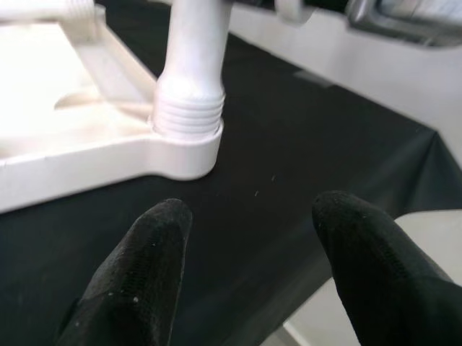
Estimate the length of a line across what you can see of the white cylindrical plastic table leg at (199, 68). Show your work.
Actual size: about 3.9 cm
Opposite edges: (165, 64), (220, 72)
Size in pixels = sqrt((220 - 165)^2 + (72 - 64)^2) = 56 px
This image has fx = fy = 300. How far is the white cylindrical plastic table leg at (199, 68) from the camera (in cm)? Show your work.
Distance = focal length * actual size / size in pixels = 300 * 3.9 / 56 = 20.9 cm
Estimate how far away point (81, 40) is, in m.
0.37
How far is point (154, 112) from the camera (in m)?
0.22
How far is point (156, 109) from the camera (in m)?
0.22
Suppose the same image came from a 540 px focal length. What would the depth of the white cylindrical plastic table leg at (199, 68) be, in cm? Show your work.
Distance = focal length * actual size / size in pixels = 540 * 3.9 / 56 = 37.6 cm
